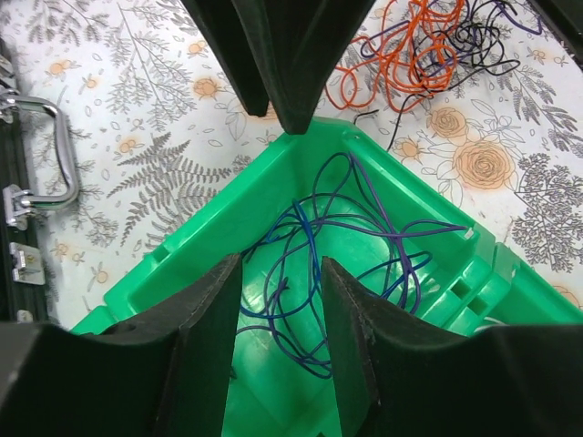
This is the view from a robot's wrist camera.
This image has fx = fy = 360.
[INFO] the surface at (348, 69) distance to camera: 11.5 in
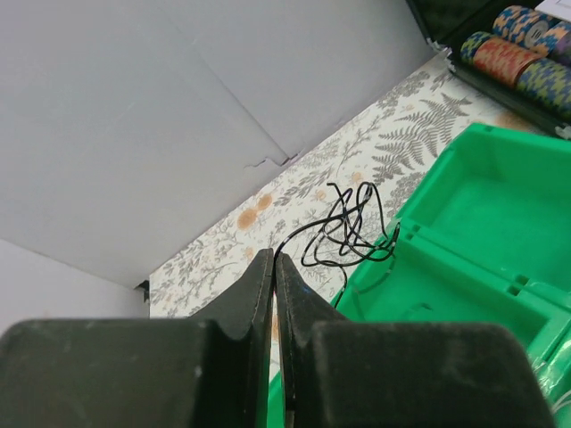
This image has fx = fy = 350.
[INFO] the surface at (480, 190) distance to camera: 14.5 in
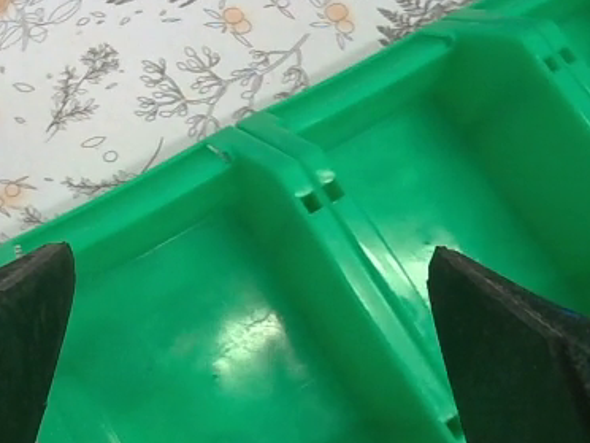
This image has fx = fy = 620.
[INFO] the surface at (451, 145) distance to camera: 12.9 in
